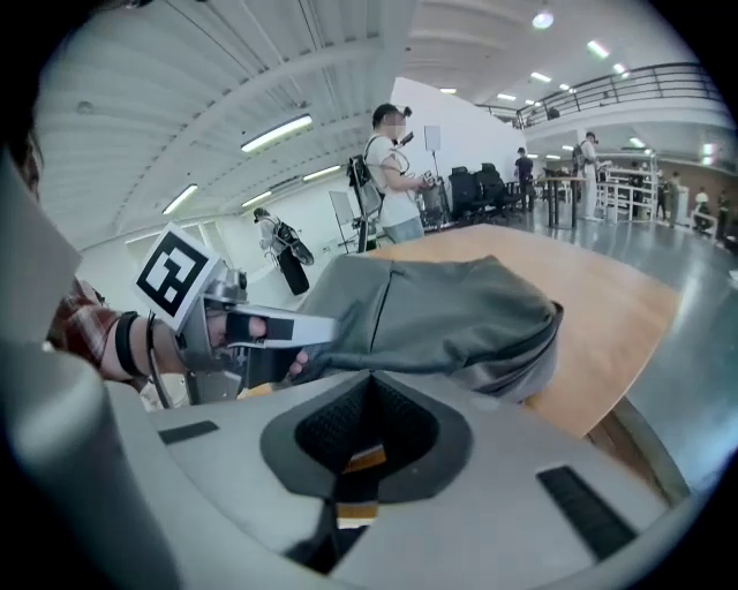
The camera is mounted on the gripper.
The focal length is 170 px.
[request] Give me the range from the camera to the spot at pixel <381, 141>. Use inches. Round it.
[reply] 37
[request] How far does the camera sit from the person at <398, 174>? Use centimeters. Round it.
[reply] 102
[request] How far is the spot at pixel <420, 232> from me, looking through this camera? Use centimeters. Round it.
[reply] 123
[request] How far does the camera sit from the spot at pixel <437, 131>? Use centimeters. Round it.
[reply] 210
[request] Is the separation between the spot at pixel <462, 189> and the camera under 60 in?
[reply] No
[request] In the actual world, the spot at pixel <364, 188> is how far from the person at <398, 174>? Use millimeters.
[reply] 246
